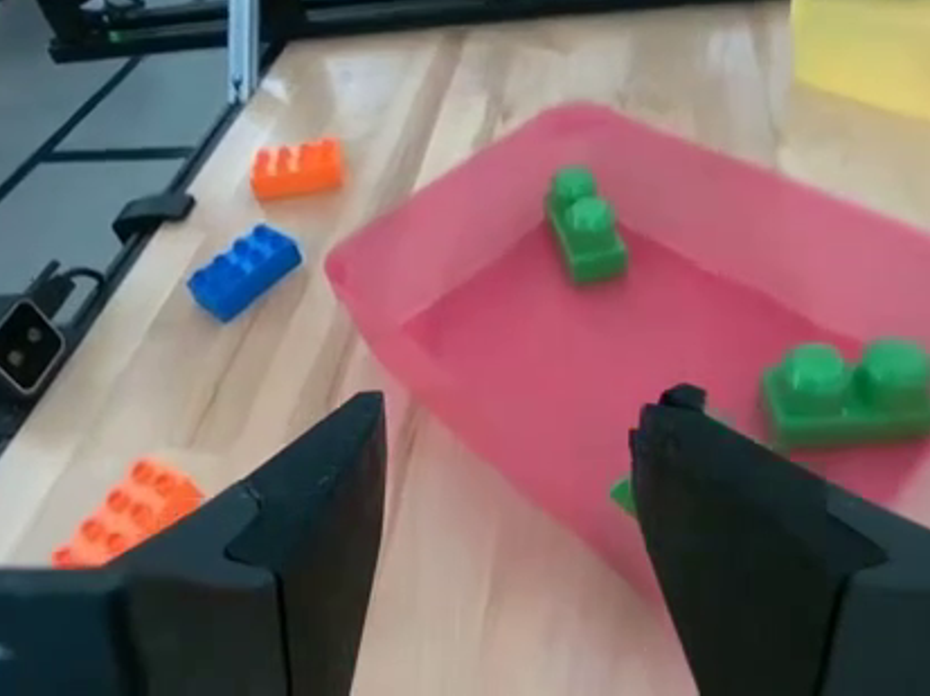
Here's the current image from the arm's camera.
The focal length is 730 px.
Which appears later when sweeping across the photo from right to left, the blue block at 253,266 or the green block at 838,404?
The blue block.
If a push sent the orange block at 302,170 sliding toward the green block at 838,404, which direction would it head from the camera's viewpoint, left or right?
Right.
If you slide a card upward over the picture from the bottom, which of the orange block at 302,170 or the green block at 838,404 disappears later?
The orange block.
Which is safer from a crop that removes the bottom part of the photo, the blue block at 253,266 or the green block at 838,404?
The blue block.
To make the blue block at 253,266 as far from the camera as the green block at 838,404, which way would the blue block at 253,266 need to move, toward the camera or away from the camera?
Toward the camera.
